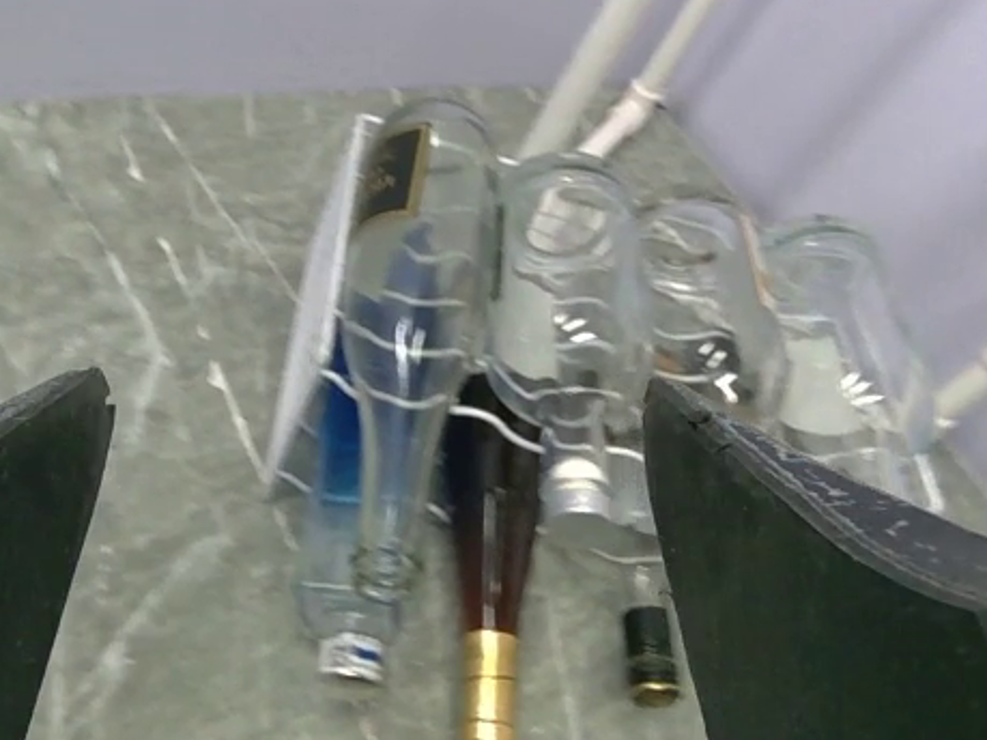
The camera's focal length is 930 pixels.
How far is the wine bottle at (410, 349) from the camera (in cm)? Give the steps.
Real size ≈ 6.9 cm
Edge pixels: (343, 340), (472, 359)
Apparent size = √((472 - 343)² + (359 - 340)²) = 130 px
Distance = focal length · real size / apparent size = 930 · 6.9 / 130 = 49.4 cm
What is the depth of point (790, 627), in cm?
9.1
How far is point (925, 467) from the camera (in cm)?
53.9
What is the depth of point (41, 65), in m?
0.711
